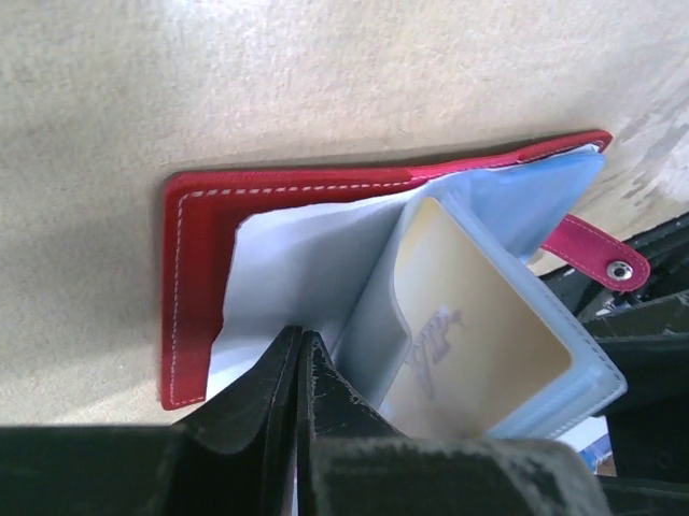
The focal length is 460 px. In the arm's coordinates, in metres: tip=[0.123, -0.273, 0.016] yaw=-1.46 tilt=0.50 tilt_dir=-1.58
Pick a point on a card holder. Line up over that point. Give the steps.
Card holder: at (191, 280)
Where the gripper would land: (285, 310)
Error right in the picture ≈ -0.025 m
Error up in the picture ≈ 0.039 m
Picture right, in the arm's axes = (cos(yaw), sin(yaw)) = (cos(-1.46), sin(-1.46)) = (0.111, -0.994)
Picture up, in the arm's axes = (-sin(yaw), cos(yaw)) = (0.994, 0.111)
Move = error right * picture right + error up * picture up = -0.025 * (0.111, -0.994) + 0.039 * (0.994, 0.111) = (0.036, 0.029) m
New position = tip + move = (0.123, -0.273) + (0.036, 0.029) = (0.159, -0.244) m
Distance to move = sqrt(0.036^2 + 0.029^2) = 0.046 m
Already lined up (within 0.02 m)? 0.046 >= 0.02, so no
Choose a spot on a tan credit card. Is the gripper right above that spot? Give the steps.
Tan credit card: at (476, 333)
Where the gripper would land: (285, 310)
Error right in the picture ≈ 0.031 m
Error up in the picture ≈ 0.034 m (measured parallel to the ground, though from here the point appears below the landing spot)
Picture right, in the arm's axes = (cos(yaw), sin(yaw)) = (cos(-1.46), sin(-1.46)) = (0.111, -0.994)
Picture up, in the arm's axes = (-sin(yaw), cos(yaw)) = (0.994, 0.111)
Move = error right * picture right + error up * picture up = 0.031 * (0.111, -0.994) + 0.034 * (0.994, 0.111) = (0.037, -0.027) m
New position = tip + move = (0.123, -0.273) + (0.037, -0.027) = (0.160, -0.300) m
Distance to move = sqrt(0.037^2 + (-0.027)^2) = 0.046 m
Lined up (within 0.02 m)? 0.046 >= 0.02, so no
